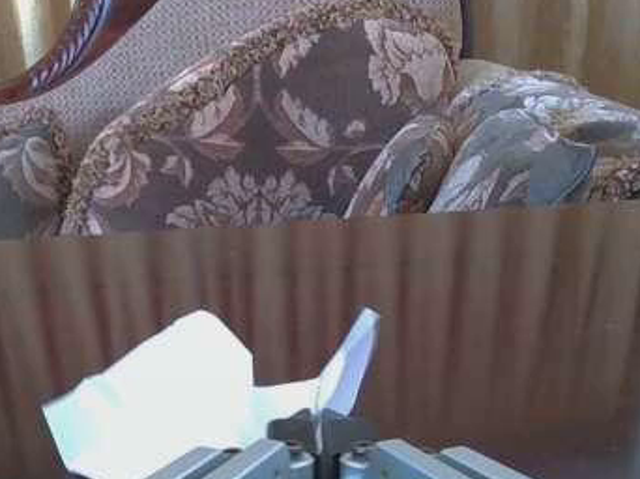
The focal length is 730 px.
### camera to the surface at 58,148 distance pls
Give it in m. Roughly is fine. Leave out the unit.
1.36

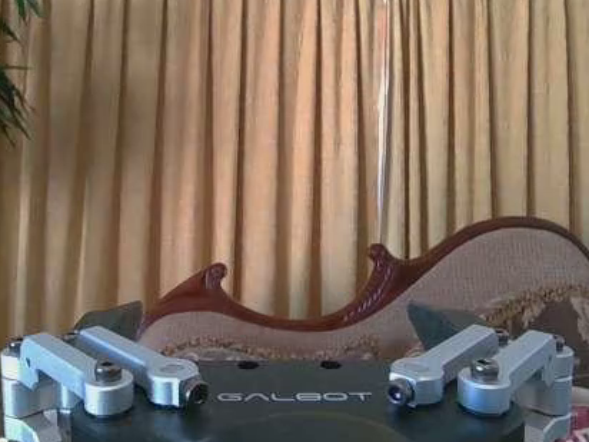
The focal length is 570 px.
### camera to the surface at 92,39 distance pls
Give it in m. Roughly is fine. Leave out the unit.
2.41

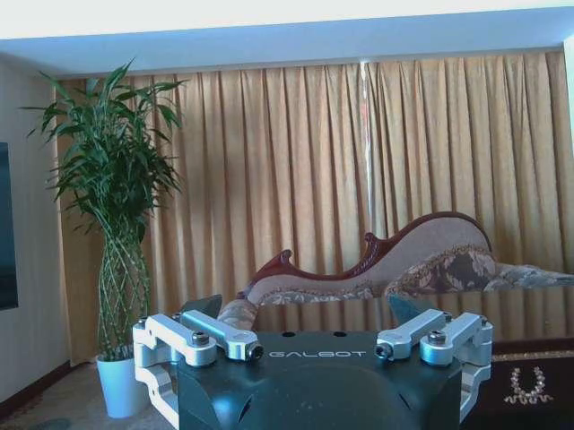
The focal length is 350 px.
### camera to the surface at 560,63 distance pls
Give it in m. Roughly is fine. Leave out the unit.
2.92

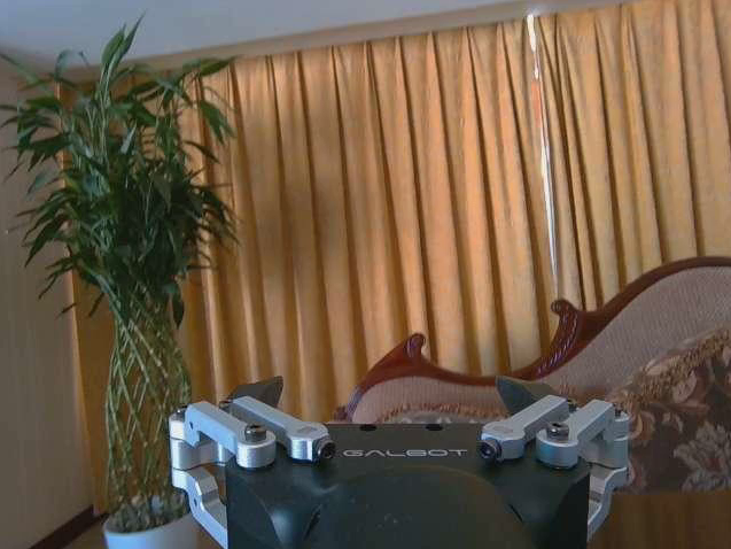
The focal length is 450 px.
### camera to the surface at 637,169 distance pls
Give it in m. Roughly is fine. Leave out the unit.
2.23

